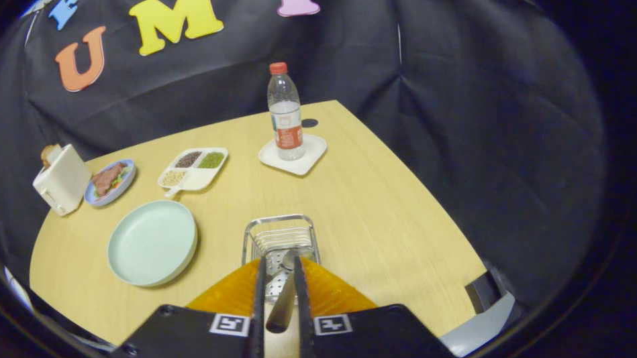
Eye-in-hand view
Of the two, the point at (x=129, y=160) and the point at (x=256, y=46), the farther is the point at (x=256, y=46).
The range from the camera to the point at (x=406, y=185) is 39.2 cm.
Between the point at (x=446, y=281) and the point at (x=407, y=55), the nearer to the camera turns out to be the point at (x=446, y=281).
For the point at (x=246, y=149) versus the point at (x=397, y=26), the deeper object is the point at (x=397, y=26).
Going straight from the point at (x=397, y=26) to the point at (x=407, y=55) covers 16.7 cm.
